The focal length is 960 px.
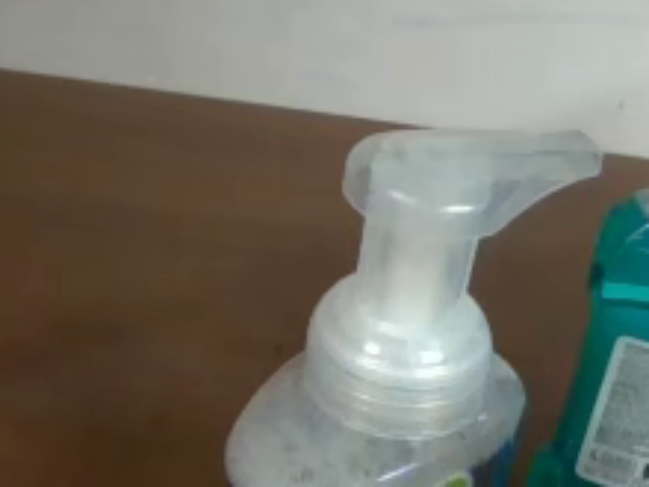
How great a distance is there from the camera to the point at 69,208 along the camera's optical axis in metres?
0.494

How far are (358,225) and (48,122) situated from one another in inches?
8.01

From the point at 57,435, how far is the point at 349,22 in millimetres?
336

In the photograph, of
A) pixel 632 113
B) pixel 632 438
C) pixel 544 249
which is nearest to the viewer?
pixel 632 438

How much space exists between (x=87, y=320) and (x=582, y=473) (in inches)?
8.64

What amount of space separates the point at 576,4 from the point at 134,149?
276 mm

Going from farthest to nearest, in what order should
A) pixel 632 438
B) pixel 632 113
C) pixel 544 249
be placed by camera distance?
pixel 632 113 → pixel 544 249 → pixel 632 438

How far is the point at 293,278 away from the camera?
456 millimetres

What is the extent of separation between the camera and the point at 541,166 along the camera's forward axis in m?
0.197

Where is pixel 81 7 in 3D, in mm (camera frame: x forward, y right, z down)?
(609, -150, -147)

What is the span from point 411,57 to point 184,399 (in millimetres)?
305

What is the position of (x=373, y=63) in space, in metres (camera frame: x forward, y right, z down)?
(0.605, 0.032, -0.114)

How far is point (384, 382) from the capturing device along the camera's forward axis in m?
0.200

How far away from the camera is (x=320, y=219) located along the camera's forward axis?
0.507 m

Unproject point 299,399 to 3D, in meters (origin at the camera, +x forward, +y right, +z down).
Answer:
(0.211, -0.005, 0.034)

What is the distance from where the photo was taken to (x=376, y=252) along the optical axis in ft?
0.636

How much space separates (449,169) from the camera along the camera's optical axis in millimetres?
190

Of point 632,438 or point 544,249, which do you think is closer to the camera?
point 632,438

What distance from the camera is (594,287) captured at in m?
0.270

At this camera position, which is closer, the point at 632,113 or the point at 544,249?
the point at 544,249

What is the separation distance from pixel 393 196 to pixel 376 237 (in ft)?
0.036

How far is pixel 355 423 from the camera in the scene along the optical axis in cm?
20.4
